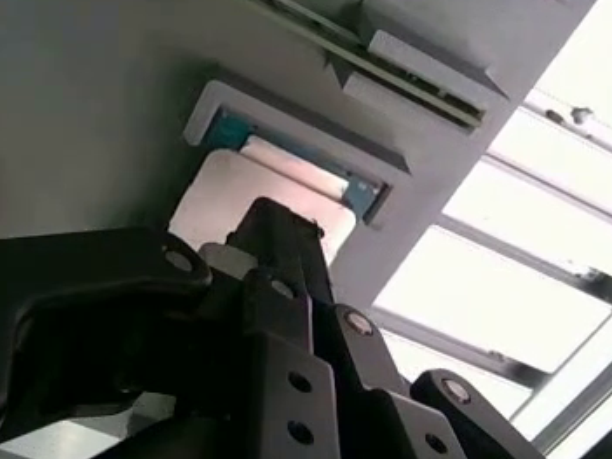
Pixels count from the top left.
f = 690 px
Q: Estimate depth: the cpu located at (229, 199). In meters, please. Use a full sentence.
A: The camera sees the cpu located at (229, 199) at a depth of 0.176 m.
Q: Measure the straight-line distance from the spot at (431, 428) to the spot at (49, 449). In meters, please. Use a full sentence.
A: The vector from the spot at (431, 428) to the spot at (49, 449) has a length of 0.191 m.
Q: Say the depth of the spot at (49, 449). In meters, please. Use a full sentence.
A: Along the camera's viewing axis, the spot at (49, 449) is 0.243 m out.
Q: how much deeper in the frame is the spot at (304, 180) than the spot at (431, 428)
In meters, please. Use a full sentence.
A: From the viewpoint, the spot at (304, 180) is farther than the spot at (431, 428) by approximately 0.079 m.
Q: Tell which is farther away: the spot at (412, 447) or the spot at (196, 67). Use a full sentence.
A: Ranking the spot at (412, 447) and the spot at (196, 67) by depth, the farther comes out as the spot at (196, 67).
